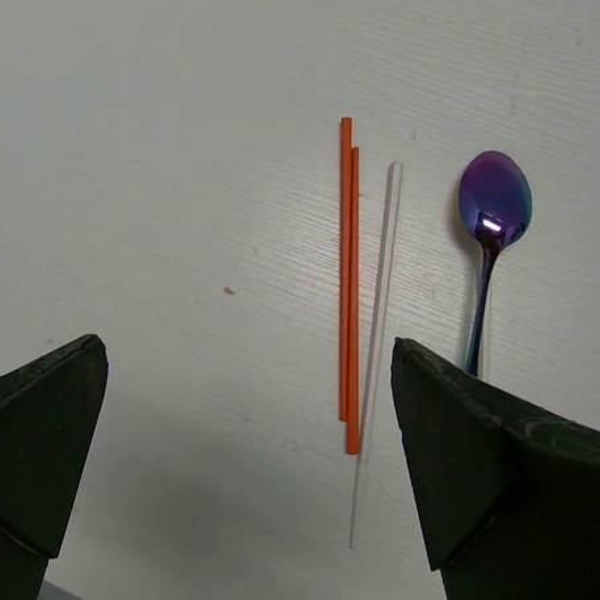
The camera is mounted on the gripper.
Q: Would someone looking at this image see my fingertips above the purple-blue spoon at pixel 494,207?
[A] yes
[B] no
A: B
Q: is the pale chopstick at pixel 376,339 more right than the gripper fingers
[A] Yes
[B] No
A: A
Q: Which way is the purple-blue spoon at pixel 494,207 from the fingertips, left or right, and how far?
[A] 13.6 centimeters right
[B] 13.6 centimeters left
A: A
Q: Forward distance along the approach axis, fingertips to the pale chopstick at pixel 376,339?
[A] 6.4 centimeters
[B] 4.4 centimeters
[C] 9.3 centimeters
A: C
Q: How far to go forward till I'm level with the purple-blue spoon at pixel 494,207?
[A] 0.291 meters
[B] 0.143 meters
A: B
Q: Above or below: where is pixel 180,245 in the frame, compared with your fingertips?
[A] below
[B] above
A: B
